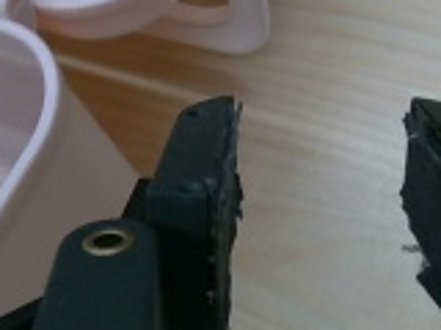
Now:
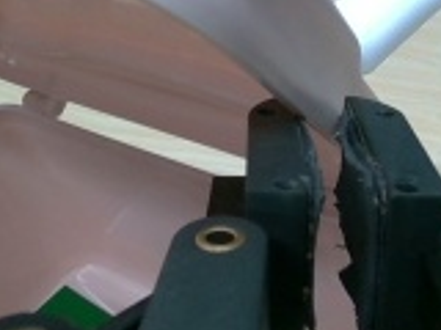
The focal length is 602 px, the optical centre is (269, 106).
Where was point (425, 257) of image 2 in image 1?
on the gripper
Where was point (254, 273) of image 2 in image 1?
on the gripper
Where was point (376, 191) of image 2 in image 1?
on the gripper
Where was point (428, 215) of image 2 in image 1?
on the gripper
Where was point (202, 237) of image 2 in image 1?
on the gripper
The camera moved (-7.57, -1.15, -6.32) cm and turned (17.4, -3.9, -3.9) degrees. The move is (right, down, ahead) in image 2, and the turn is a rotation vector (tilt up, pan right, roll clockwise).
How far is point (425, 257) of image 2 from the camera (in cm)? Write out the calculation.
In image 1: it moves with the camera, so can't triangulate
Estimated depth: about 7.2 cm
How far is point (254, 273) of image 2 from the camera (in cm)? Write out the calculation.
In image 1: it moves with the camera, so can't triangulate
Estimated depth: about 6.2 cm
